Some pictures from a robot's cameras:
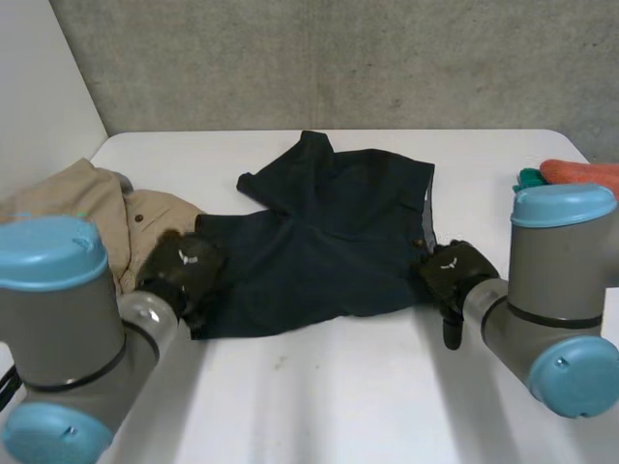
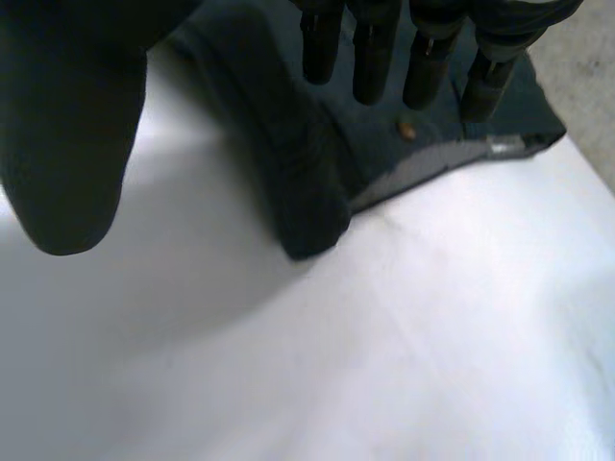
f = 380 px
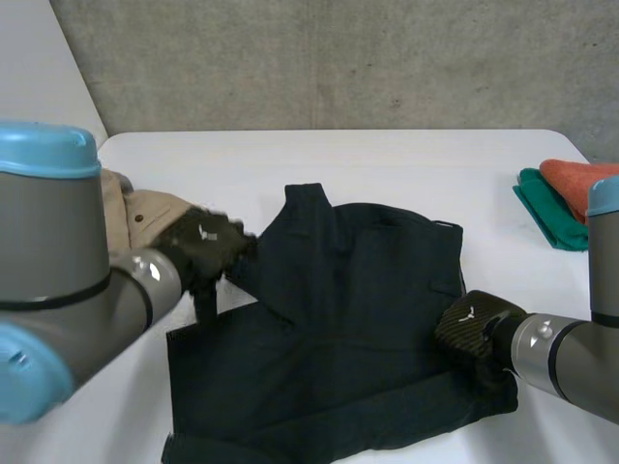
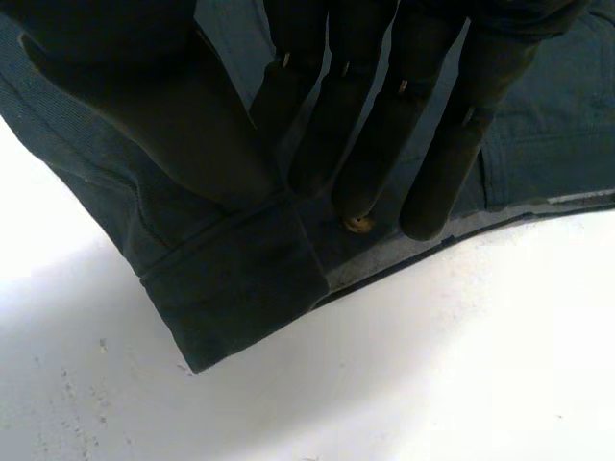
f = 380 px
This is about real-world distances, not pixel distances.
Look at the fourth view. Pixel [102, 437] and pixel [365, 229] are 14.1 cm apart.
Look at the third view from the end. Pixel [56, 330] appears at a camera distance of 12.0 cm.
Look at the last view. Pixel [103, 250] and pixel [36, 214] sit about 3.0 cm from each other.
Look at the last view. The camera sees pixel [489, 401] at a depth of 19.6 cm.
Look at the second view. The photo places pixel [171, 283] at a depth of 14.1 cm.
